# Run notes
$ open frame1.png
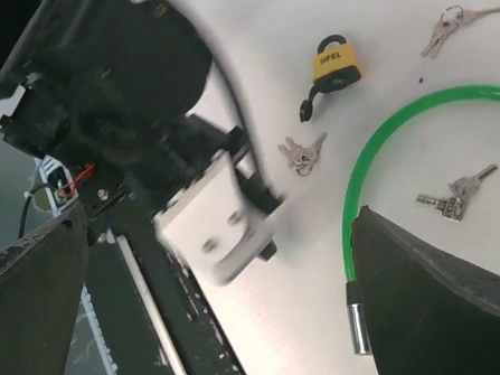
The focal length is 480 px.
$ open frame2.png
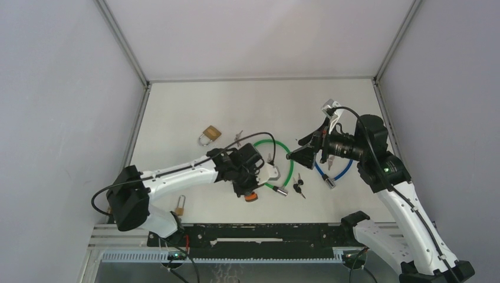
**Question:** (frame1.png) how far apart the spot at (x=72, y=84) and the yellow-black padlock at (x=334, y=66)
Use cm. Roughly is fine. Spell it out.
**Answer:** Thirty-one centimetres

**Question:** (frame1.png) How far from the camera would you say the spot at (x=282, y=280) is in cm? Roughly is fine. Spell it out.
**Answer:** Forty-six centimetres

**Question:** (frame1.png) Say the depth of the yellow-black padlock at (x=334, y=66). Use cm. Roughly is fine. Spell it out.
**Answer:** Forty-nine centimetres

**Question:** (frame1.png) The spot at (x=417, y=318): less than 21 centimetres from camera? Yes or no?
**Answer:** Yes

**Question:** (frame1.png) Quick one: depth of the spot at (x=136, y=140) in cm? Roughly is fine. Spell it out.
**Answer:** Twenty-nine centimetres

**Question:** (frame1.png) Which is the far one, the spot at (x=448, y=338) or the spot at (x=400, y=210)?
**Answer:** The spot at (x=400, y=210)

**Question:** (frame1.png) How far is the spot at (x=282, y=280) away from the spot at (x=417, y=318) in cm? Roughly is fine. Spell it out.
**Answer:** Thirty-seven centimetres

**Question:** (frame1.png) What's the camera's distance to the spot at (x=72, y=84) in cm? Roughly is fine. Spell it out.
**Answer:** Twenty-four centimetres

